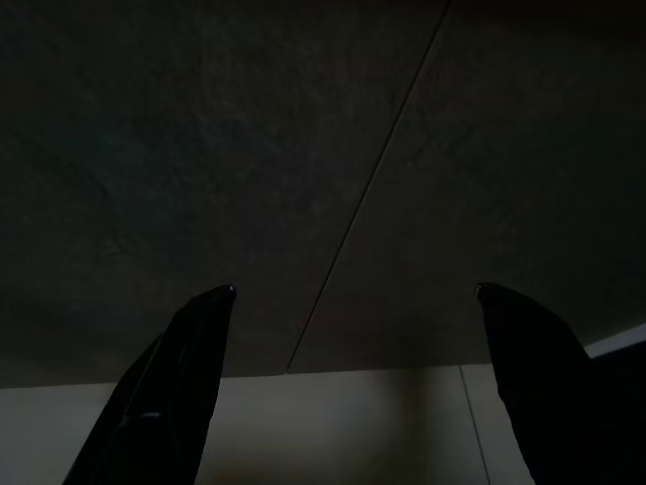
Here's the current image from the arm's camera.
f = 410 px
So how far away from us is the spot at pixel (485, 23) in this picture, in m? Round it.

0.20 metres

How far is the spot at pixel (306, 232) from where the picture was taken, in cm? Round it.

35 centimetres

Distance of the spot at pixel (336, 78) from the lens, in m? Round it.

0.22 metres

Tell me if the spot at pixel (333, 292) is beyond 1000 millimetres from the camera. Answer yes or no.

no

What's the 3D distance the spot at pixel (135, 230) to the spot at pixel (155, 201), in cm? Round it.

5 centimetres

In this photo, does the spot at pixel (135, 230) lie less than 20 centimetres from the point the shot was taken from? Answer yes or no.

no

